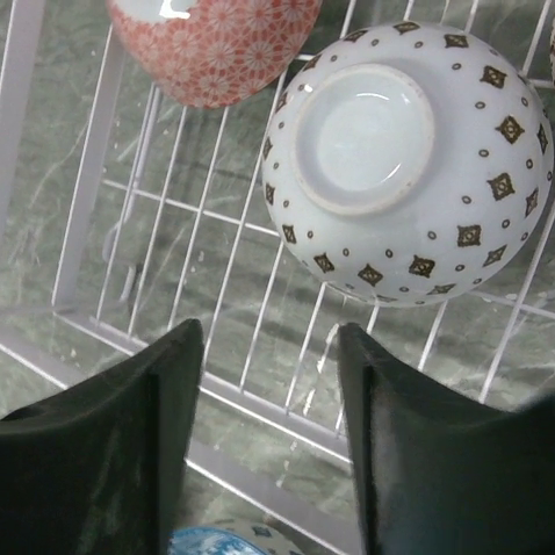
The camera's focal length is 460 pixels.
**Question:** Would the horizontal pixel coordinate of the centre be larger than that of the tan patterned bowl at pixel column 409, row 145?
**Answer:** No.

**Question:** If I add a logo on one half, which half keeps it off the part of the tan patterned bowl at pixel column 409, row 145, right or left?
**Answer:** Left.

